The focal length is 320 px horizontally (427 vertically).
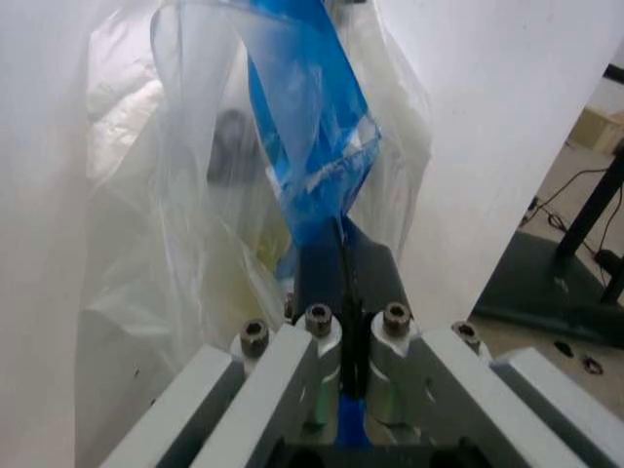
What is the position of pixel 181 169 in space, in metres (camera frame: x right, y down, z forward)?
(-0.095, -0.037, 0.232)

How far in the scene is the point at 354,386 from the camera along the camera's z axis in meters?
0.102

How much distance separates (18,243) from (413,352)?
0.338 metres

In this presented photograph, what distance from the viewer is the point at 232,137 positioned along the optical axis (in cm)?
24.2

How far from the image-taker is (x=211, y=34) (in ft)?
0.711

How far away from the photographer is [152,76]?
0.215 m

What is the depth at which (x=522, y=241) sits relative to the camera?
4.139 ft

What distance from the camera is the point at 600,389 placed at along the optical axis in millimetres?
922

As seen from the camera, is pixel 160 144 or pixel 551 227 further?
pixel 551 227

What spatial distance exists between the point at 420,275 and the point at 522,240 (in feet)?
3.201

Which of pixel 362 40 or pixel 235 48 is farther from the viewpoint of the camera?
pixel 362 40

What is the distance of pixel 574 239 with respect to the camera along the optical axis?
1.201 m

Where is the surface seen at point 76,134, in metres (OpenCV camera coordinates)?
(-0.189, -0.061, 0.251)

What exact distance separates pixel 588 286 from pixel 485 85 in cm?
111.9

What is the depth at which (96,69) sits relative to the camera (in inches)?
8.22

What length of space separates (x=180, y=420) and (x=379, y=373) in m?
0.052

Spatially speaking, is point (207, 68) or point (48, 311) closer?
point (207, 68)

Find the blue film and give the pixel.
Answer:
(312,156)
